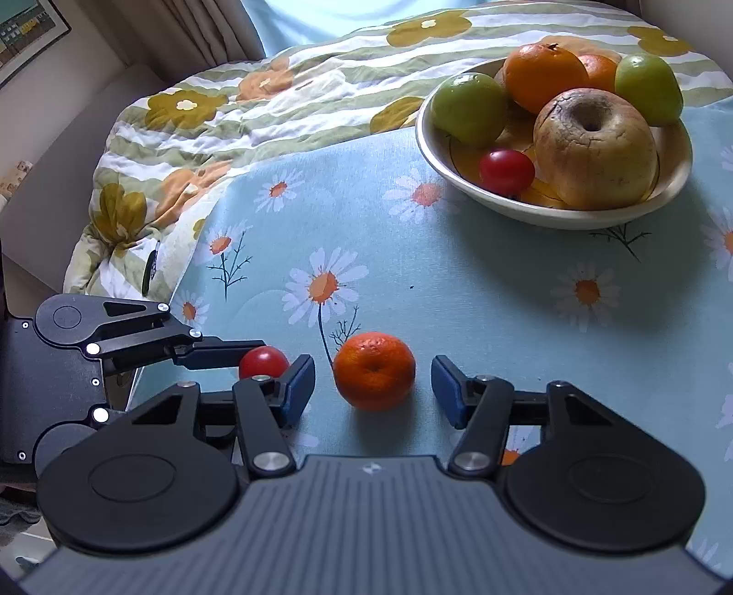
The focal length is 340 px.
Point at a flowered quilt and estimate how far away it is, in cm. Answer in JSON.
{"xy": [177, 147], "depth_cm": 86.7}
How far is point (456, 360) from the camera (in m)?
0.164
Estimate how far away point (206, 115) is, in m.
0.926
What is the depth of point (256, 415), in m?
0.075
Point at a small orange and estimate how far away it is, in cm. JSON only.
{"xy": [372, 366], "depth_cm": 14.1}
